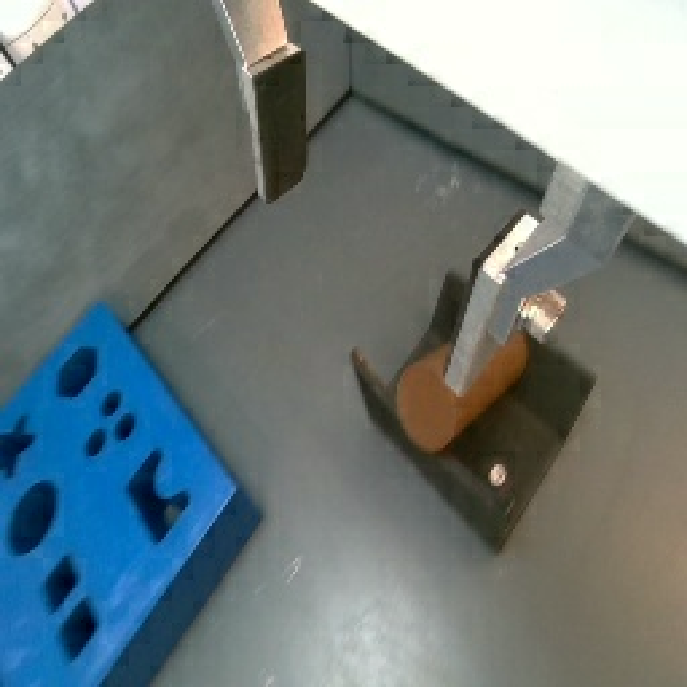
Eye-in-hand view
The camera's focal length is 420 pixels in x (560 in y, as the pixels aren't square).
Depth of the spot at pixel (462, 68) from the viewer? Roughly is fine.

8 cm

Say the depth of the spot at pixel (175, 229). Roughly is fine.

46 cm

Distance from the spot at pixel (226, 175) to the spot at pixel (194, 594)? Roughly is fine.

33 cm

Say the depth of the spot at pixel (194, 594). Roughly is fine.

30 cm

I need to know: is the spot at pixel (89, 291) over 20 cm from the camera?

Yep

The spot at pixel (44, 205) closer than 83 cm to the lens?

Yep

